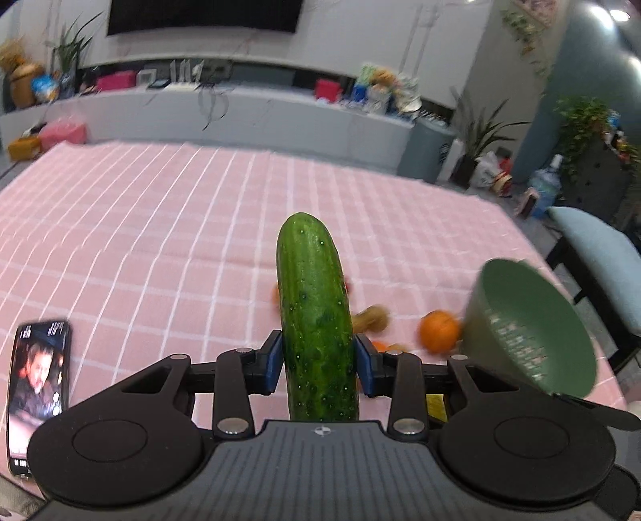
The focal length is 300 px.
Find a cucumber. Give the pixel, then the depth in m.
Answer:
(315, 317), 0.135 m

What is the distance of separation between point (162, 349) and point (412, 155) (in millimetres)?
1656

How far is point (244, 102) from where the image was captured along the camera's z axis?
1.432m

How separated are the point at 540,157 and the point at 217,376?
294.6cm

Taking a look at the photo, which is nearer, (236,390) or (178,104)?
(236,390)

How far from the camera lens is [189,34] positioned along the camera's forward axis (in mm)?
1260

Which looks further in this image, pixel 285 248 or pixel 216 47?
pixel 216 47

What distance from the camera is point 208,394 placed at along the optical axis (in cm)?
22.2

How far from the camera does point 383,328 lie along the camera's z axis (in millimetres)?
304

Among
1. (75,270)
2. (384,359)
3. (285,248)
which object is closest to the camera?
(384,359)

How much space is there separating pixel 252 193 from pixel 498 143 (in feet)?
7.587

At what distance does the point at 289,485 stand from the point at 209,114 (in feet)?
5.830

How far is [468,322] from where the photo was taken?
0.265 meters

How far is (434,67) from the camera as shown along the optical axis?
1.555 metres

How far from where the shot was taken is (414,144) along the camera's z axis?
1.539 m

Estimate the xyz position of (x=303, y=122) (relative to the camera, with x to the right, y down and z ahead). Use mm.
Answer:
(-110, -816, 1559)

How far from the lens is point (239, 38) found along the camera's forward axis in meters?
1.347

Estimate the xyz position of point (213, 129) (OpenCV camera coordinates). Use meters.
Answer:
(-0.628, -0.790, 1.509)

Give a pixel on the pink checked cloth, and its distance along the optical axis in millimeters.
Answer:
(160,241), 335 millimeters
